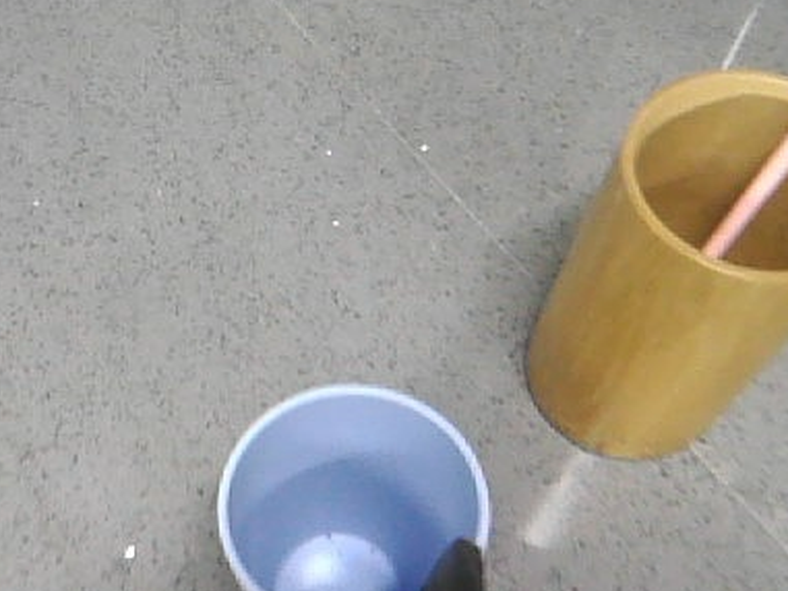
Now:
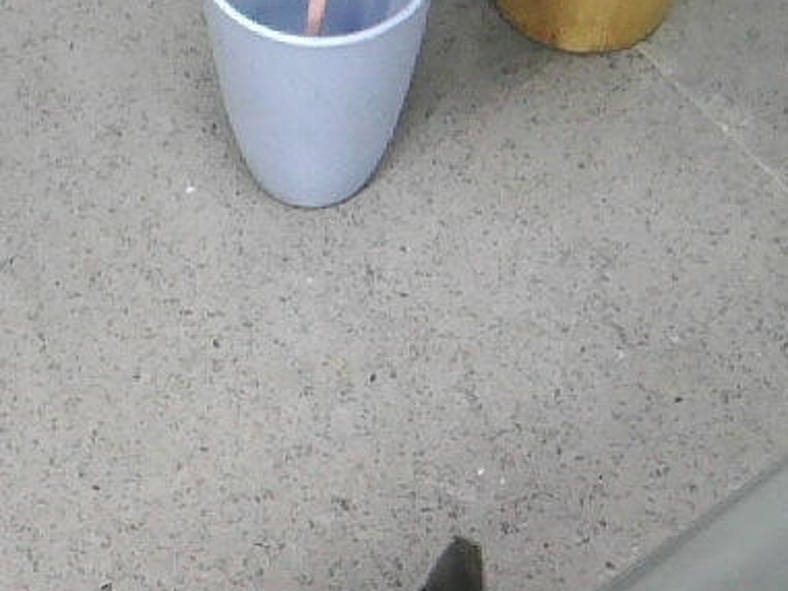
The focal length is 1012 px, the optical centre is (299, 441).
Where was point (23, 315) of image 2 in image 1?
out of view
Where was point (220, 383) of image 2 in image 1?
out of view
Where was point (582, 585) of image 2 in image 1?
out of view
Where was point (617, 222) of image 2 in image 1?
out of view
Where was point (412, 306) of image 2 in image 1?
out of view
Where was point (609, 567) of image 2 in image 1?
out of view
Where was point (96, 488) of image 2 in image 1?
out of view
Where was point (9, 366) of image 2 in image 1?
out of view
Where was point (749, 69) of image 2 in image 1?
out of view
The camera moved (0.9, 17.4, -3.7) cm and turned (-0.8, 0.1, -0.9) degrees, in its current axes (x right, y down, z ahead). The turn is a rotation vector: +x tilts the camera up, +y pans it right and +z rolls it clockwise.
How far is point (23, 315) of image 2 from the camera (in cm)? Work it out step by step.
Same point in image 1: out of view, so can't triangulate
Depth by eye ≈ 39.8 cm
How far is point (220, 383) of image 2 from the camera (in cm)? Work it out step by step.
Same point in image 1: out of view, so can't triangulate
Depth by eye ≈ 38.7 cm
